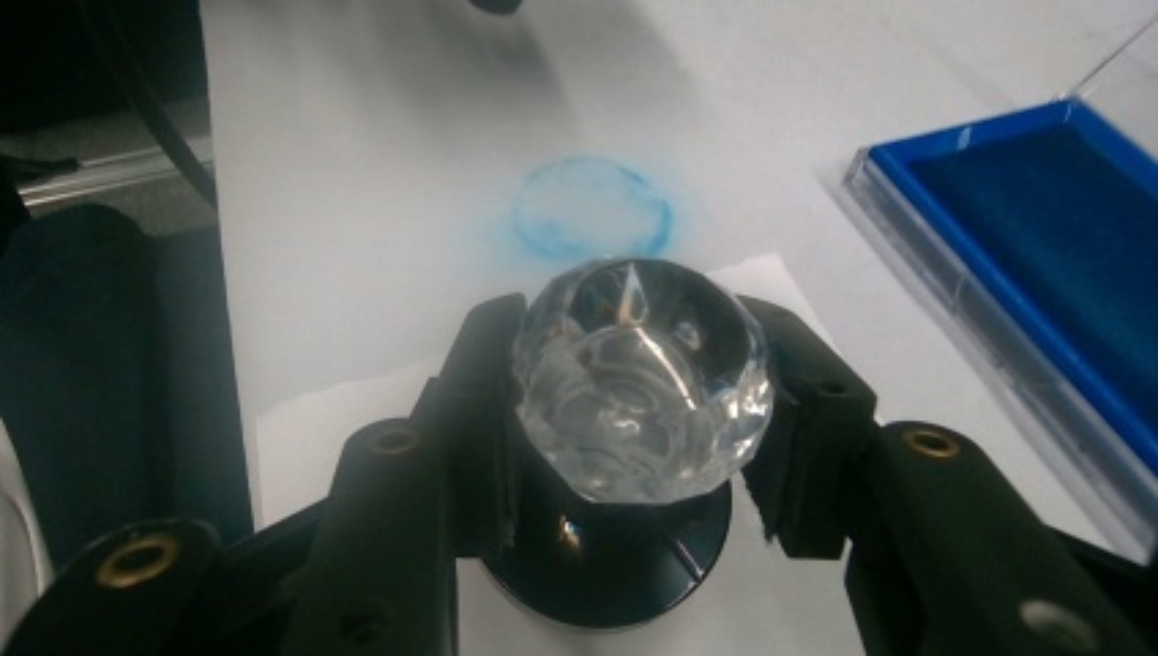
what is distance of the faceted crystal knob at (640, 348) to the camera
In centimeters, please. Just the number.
8.6

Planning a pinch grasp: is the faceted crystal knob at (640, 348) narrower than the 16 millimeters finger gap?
No

